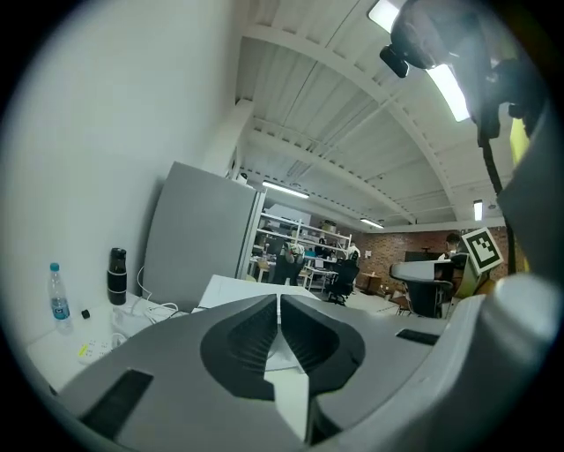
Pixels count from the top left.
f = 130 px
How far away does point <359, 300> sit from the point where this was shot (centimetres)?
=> roughly 341.4 cm
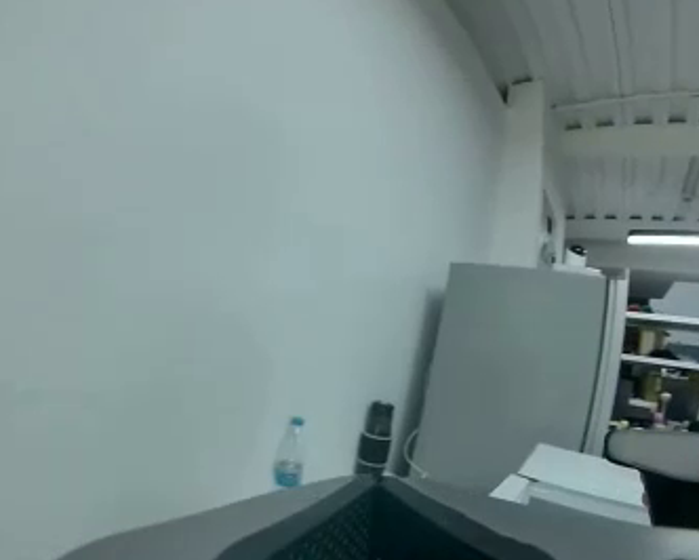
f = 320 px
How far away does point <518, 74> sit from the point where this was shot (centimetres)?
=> roughly 168.7 cm
